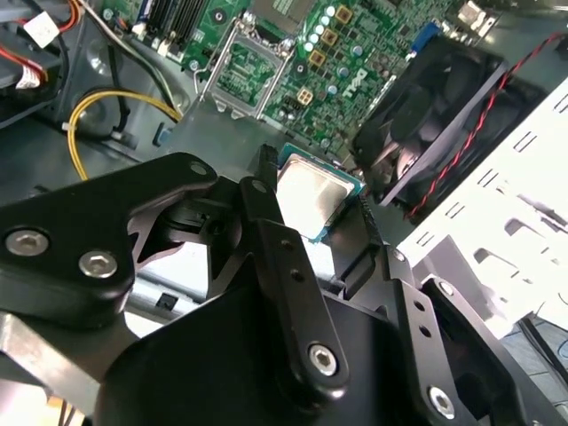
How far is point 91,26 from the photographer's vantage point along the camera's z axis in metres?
0.281

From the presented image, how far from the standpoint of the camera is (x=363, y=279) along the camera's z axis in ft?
0.394

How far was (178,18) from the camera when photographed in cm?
26.6

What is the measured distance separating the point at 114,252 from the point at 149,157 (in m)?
0.301

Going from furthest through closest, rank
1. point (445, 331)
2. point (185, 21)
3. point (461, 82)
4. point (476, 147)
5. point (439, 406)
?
1. point (185, 21)
2. point (461, 82)
3. point (476, 147)
4. point (445, 331)
5. point (439, 406)

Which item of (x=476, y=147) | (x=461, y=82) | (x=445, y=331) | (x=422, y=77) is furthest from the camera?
(x=422, y=77)

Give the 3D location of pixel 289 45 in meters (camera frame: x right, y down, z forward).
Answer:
(0.005, -0.133, 0.280)

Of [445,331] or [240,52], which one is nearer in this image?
[445,331]

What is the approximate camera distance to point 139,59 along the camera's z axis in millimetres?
281

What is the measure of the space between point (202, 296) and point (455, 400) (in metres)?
0.187

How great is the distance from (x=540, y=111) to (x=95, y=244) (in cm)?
18.0

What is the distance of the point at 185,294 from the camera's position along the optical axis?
0.762 ft

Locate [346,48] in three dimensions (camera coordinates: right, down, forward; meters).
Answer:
(0.051, -0.132, 0.282)

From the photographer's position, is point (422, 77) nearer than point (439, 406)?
No

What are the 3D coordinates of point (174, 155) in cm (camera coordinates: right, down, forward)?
(-3.3, -1.7, 10.5)

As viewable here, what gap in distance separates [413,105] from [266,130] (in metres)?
0.136

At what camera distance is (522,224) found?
385 millimetres

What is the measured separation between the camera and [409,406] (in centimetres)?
6.6

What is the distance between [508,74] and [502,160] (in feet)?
0.130

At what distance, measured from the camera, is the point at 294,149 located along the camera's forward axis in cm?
13.7

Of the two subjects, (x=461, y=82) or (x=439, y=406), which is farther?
(x=461, y=82)

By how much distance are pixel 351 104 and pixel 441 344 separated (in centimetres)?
25.8

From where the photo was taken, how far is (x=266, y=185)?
4.59 inches
